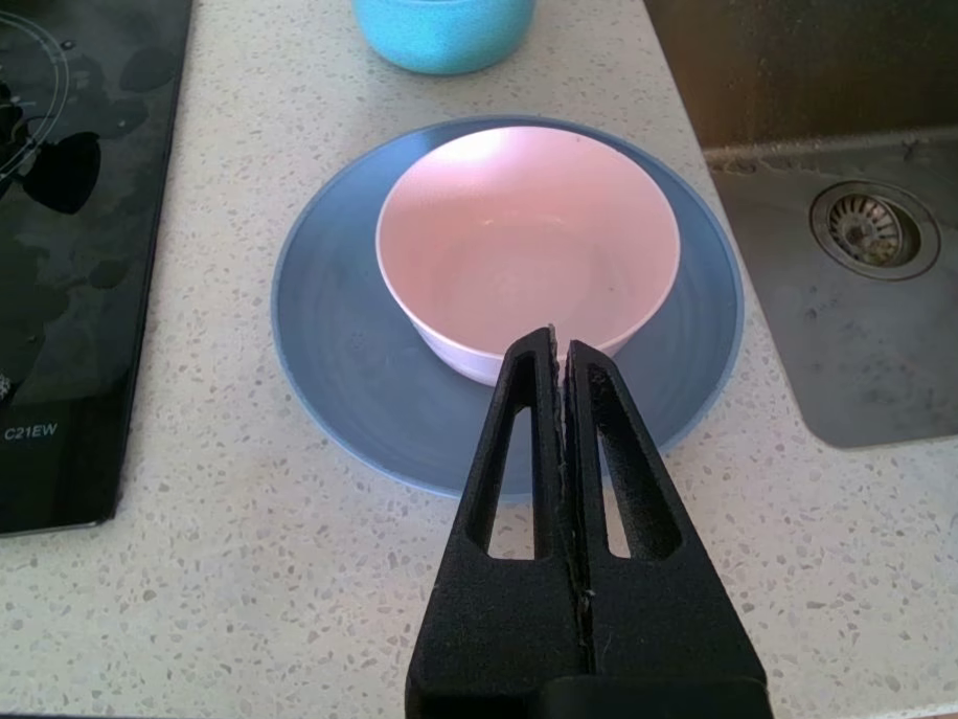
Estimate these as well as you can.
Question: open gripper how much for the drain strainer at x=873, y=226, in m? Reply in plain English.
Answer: Edge to edge, the drain strainer at x=873, y=226 spans 0.111 metres.

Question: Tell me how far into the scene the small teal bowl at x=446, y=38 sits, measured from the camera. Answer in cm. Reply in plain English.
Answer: From the viewpoint of this photo, the small teal bowl at x=446, y=38 is 34.4 centimetres away.

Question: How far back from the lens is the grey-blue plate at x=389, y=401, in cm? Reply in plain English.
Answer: The range from the camera to the grey-blue plate at x=389, y=401 is 26.0 centimetres.

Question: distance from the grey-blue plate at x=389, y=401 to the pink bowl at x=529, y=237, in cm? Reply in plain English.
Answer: The distance separating the grey-blue plate at x=389, y=401 and the pink bowl at x=529, y=237 is roughly 10.3 centimetres.

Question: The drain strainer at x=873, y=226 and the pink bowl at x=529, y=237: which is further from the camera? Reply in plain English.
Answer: Between the drain strainer at x=873, y=226 and the pink bowl at x=529, y=237, the one lying at greater depth is the drain strainer.

